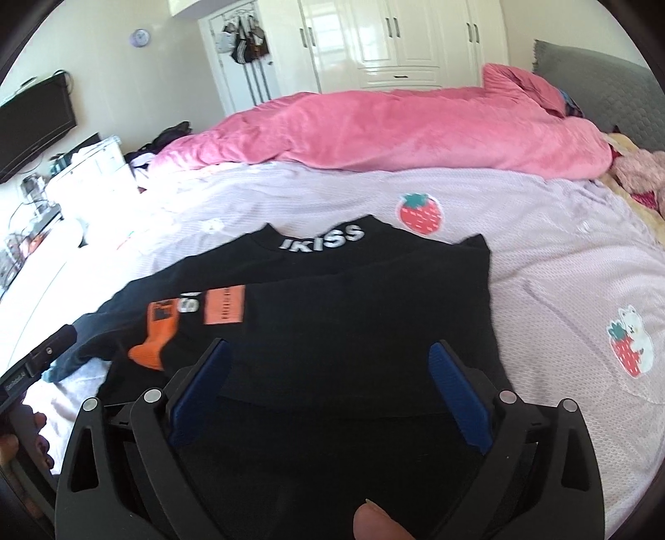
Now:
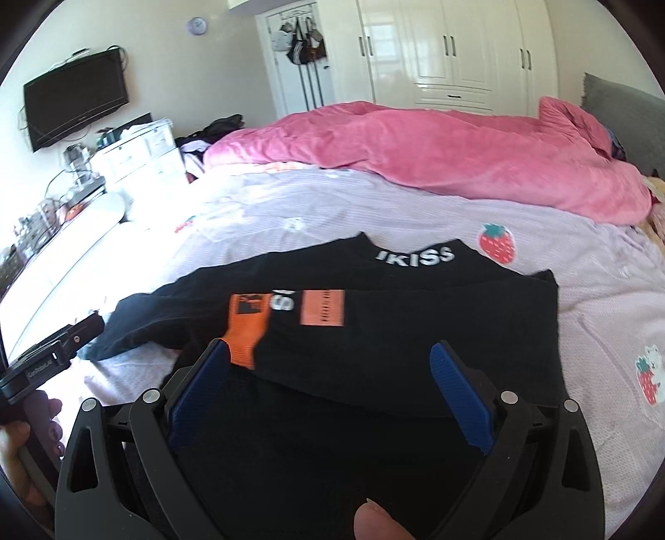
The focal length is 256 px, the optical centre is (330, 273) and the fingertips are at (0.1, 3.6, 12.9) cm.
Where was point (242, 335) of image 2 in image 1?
[156, 341]
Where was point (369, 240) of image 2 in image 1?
[275, 230]
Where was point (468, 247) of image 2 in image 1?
[380, 221]
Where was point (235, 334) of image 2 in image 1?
[151, 340]
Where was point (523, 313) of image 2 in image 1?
[443, 287]
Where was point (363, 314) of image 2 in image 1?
[263, 307]
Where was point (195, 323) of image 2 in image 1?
[121, 335]
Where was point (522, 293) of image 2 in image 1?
[442, 264]
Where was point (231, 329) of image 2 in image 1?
[150, 336]
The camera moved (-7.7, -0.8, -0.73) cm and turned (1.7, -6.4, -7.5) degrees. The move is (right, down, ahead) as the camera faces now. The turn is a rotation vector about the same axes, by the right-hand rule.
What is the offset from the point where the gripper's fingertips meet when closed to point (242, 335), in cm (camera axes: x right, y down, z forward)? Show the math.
Match in image 1: (156, 341)
Lens distortion: too large to triangulate
Depth ≈ 24.4 cm
Right of the camera ≈ -9.0 cm
Down from the camera ≈ 6.4 cm
Offset = (right, down, depth) - fingertips = (-9.0, 6.4, 24.4) - (0.1, 3.6, 12.9) = (-9.1, 2.8, 11.5) cm
Between the fingers? no
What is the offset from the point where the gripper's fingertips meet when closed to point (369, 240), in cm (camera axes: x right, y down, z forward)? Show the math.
Match in image 1: (275, 230)
Lens distortion: small
Corrected for the turn = (275, 230) rotated by (-1.7, 6.4, 7.5) degrees = (310, 234)
Disparity in x = 310 - 369 = -59 px
Pixels from centre = 310 - 330 = -20 px
Depth = (focal length × move right - pixels from centre × move ahead) / disparity = (256 × (-7.7) - (-20) × (-0.73)) / (-59) = (-1971.2 - 14.6) / (-59) = -1985.8 / (-59) = 33.7 cm
Right of the camera = (x - centre x) × depth / focal length = (369 - 330) × 33.7 / 256 = 5.1 cm
Down from the camera = (y - centre y) × depth / focal length = (240 - 273) × 33.7 / 256 = -4.3 cm
Offset = (right, down, depth) - fingertips = (5.1, -4.3, 33.7) - (0.1, 3.6, 12.9) = (5.0, -7.9, 20.8) cm
Between the fingers? no
